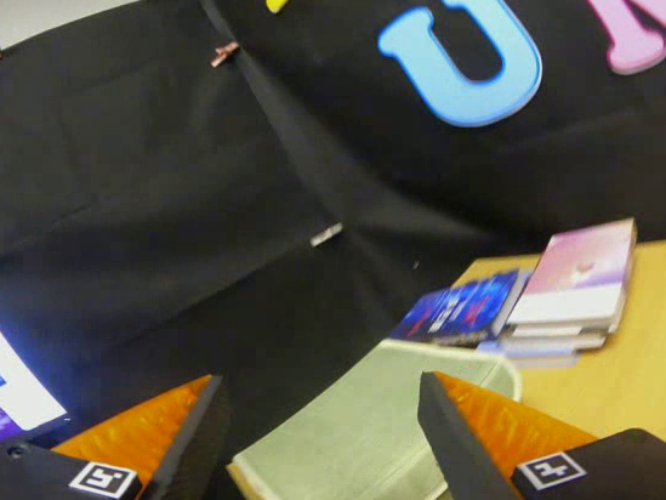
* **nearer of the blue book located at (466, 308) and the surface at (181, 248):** blue book located at (466, 308)
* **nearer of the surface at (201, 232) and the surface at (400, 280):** surface at (201, 232)
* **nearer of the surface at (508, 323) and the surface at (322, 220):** surface at (508, 323)
